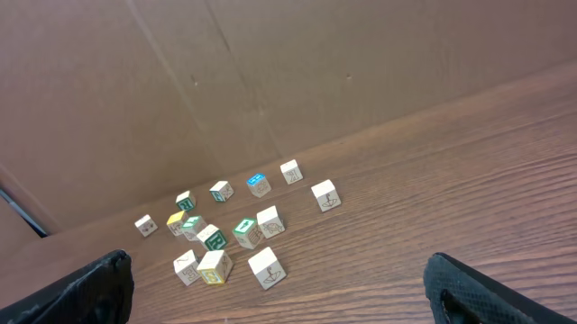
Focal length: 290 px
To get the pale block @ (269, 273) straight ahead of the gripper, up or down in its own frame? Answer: down
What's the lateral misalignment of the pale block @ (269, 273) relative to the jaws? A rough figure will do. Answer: 20 mm to the left
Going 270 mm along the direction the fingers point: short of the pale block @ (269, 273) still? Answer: no
